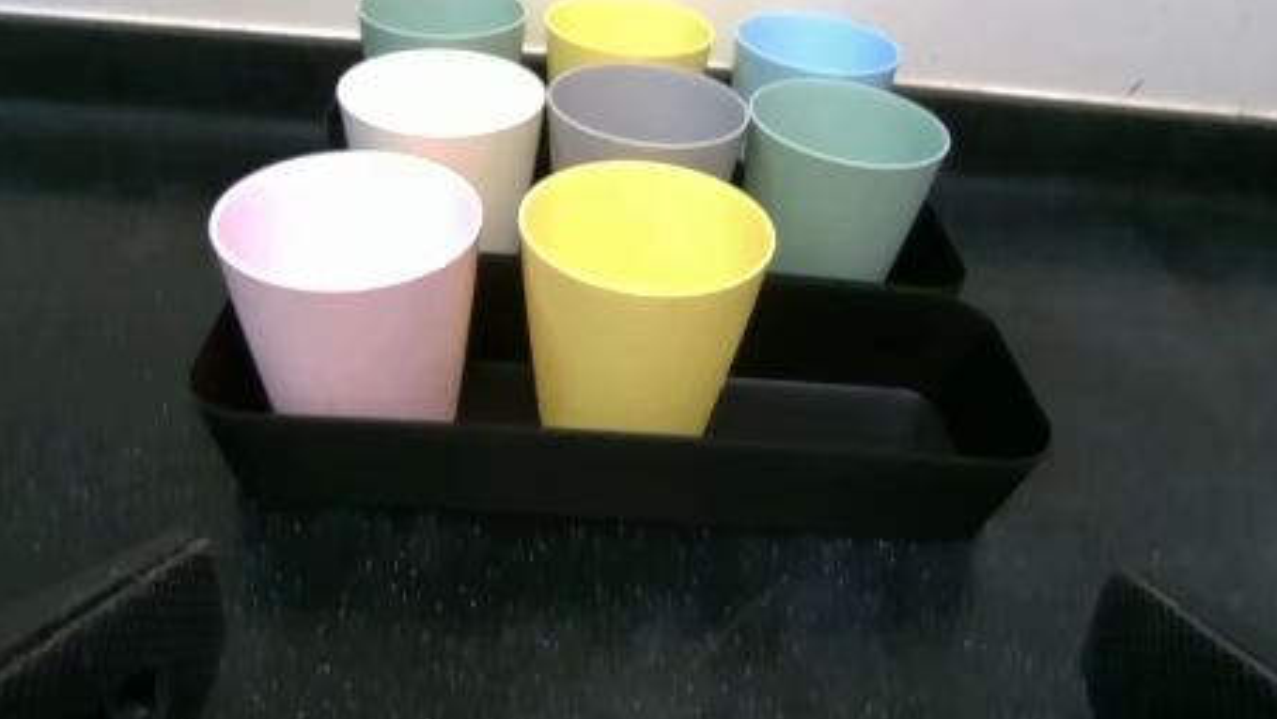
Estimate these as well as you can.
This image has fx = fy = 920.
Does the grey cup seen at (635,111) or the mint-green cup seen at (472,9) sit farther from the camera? The mint-green cup
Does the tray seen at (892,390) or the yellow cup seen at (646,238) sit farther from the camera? The tray
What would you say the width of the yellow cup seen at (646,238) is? 6.4 cm
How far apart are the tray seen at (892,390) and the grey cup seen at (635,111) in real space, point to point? 15.1 cm
